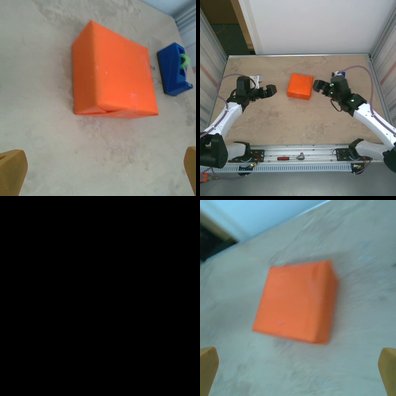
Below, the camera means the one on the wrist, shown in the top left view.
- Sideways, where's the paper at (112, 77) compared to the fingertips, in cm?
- Right by 1.4 centimeters.
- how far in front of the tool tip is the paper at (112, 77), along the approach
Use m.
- 0.175 meters.
